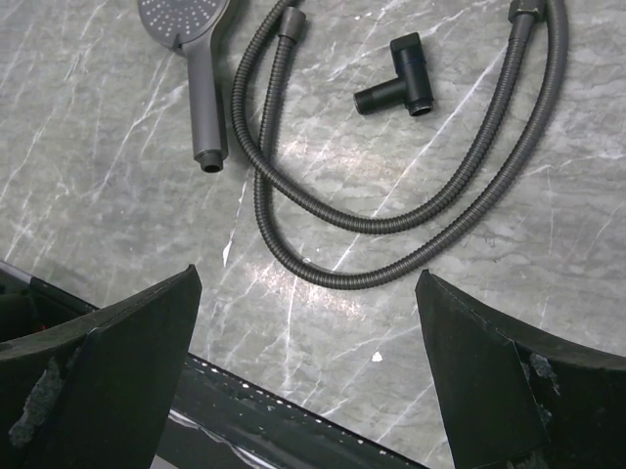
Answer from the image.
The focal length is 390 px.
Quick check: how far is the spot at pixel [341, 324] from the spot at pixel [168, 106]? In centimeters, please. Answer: approximately 29.8 centimeters
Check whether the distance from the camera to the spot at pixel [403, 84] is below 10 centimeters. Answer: no
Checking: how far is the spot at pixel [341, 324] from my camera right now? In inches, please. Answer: approximately 13.7 inches
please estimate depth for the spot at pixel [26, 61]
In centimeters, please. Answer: approximately 50.1 centimeters
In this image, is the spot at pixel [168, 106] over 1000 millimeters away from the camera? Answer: no
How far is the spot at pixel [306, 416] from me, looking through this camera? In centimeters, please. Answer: approximately 35.7 centimeters
